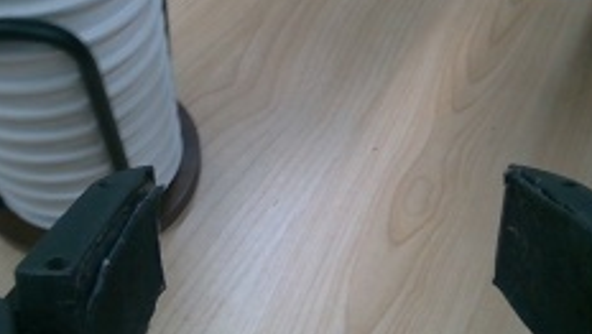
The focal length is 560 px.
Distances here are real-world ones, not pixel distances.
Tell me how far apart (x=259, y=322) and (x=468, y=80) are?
19.4 cm

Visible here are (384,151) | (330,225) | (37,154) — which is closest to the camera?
(37,154)

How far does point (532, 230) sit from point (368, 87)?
0.769 feet

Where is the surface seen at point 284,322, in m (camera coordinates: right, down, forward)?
(-0.005, 0.066, 0.235)

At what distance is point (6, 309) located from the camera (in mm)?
66

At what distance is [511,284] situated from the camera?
100 mm

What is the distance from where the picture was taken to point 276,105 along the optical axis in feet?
1.00

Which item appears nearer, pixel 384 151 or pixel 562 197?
pixel 562 197

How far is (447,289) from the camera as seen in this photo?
25.1 centimetres

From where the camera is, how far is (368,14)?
1.182 feet

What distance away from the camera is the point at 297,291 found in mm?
243

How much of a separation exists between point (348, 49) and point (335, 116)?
0.06m

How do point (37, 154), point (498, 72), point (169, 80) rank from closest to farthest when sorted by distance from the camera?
point (37, 154), point (169, 80), point (498, 72)

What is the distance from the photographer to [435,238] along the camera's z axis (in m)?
0.27

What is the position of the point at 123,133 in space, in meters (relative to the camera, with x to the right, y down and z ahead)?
(-0.064, -0.012, 0.202)

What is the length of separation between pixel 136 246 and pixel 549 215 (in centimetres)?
6.4

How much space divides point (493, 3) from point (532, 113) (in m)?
0.10

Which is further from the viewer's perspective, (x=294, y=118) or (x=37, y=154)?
(x=294, y=118)

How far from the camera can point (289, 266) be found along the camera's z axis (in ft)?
0.82

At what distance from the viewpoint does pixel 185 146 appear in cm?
27.1

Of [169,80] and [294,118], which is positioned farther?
[294,118]

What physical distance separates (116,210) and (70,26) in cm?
9.5

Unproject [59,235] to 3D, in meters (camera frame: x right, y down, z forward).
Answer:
(-0.033, 0.010, 0.075)
